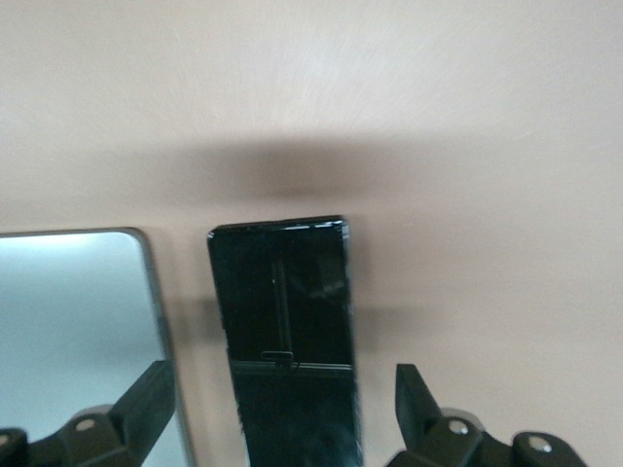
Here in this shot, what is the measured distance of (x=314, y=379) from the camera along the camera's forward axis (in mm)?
194

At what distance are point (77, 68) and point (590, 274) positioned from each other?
0.885 feet

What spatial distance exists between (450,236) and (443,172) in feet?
0.106

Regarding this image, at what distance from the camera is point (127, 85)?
17.6 cm

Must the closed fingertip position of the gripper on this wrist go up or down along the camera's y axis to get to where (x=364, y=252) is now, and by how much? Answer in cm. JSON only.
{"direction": "up", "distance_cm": 5.1}

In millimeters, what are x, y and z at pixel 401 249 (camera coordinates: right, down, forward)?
(44, 7, 191)

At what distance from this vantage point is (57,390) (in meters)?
0.219

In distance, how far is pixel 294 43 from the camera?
0.548 ft

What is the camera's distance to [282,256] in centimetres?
17.7

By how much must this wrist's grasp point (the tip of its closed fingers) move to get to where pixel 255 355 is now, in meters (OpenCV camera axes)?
(-0.019, 0.002, 0.030)

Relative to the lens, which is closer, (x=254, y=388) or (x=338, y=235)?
(x=338, y=235)

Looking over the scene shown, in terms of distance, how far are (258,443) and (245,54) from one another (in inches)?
7.98

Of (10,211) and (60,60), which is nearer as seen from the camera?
(60,60)

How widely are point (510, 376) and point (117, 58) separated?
0.259 meters

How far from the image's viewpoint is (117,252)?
192 millimetres

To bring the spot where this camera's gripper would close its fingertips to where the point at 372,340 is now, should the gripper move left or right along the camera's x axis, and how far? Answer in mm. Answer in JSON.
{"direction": "right", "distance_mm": 43}

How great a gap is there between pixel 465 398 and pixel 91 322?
0.214 metres

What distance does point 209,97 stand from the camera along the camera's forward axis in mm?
176

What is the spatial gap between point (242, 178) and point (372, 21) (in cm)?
9.2

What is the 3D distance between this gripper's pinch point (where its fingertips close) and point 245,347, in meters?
0.038

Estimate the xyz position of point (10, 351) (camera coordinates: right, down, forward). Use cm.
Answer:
(-17.4, 6.7, 21.4)

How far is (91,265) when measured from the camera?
195mm

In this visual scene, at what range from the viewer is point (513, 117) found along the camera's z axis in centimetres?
17.1

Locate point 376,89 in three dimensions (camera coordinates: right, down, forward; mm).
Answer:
(28, -66, 171)

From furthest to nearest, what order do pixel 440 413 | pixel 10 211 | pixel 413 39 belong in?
1. pixel 10 211
2. pixel 413 39
3. pixel 440 413

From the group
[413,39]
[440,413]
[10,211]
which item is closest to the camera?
[440,413]

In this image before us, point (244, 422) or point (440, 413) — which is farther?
point (244, 422)
